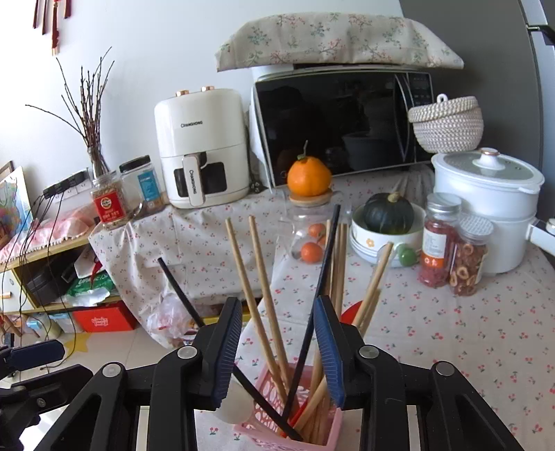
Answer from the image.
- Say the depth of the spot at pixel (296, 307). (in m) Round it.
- 0.40 metres.
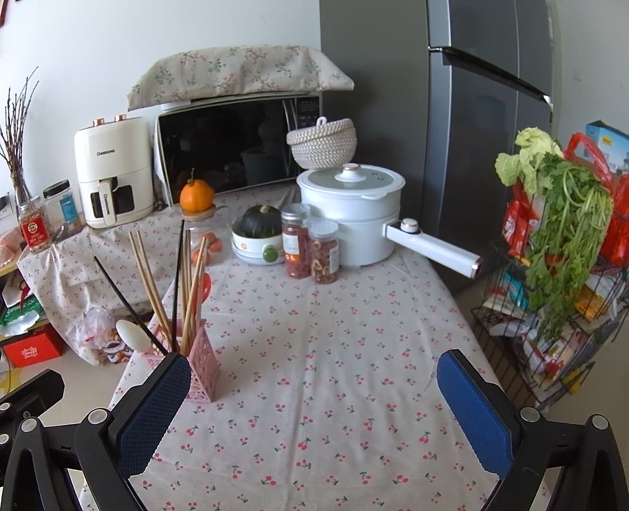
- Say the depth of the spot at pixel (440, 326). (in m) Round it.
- 0.48 metres.
